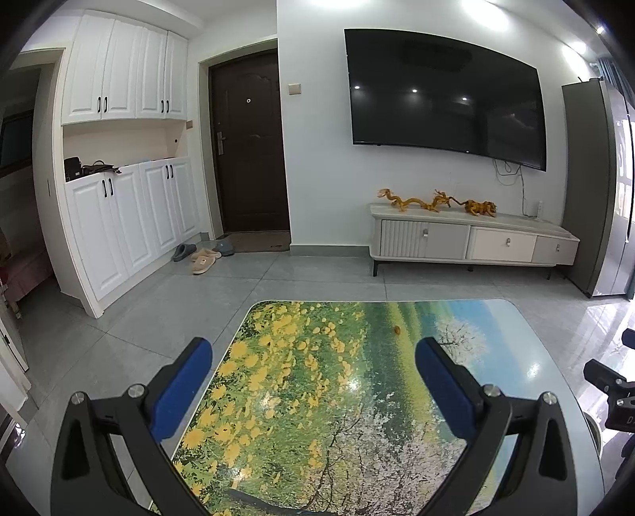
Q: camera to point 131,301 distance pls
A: 1.38 m
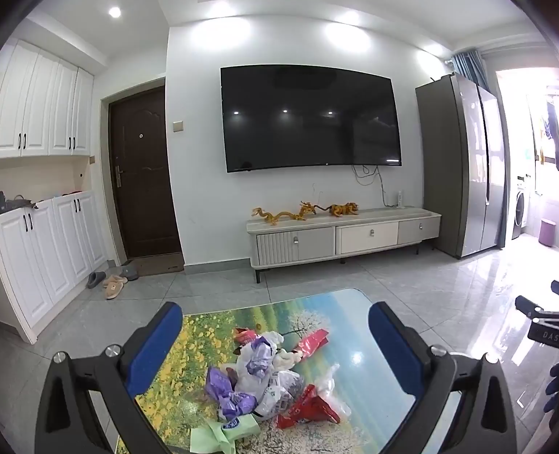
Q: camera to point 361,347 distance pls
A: 0.39 m
